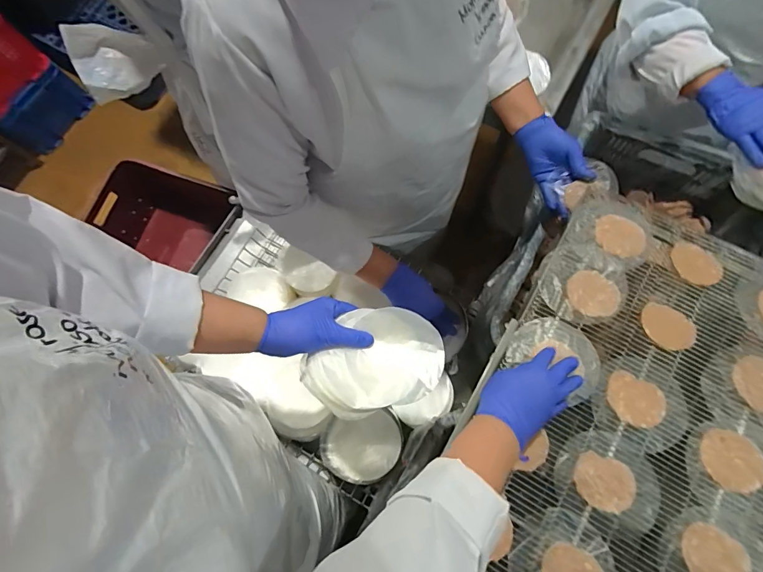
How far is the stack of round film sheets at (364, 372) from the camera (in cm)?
48.9
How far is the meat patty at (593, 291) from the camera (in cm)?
57.9
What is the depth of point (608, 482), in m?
0.496
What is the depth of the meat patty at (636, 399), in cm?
53.1
